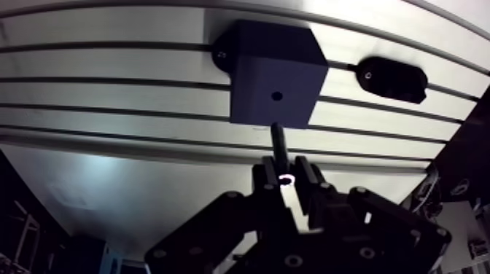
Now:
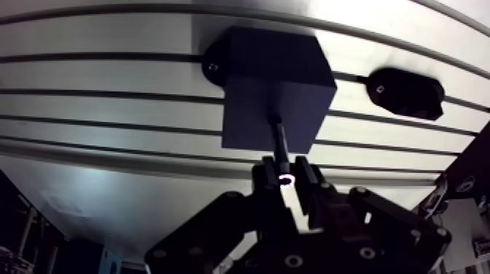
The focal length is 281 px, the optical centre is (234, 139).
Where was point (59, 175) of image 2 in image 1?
[67, 164]
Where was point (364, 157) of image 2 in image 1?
[356, 143]
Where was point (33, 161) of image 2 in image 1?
[42, 150]
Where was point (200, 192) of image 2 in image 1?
[203, 178]
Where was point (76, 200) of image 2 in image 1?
[82, 192]
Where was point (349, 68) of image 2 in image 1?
[340, 57]
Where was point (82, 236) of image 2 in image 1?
[83, 232]
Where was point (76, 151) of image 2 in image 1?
[87, 139]
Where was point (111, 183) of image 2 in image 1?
[119, 171]
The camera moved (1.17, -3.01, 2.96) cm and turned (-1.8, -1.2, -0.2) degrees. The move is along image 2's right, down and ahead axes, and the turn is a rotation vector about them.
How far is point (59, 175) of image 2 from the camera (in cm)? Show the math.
In image 1: (67, 164)
Lens distortion: too large to triangulate
Estimated depth ≈ 38.7 cm
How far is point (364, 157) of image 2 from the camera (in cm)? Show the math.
In image 1: (356, 143)
Lens distortion: too large to triangulate
Estimated depth ≈ 35.4 cm
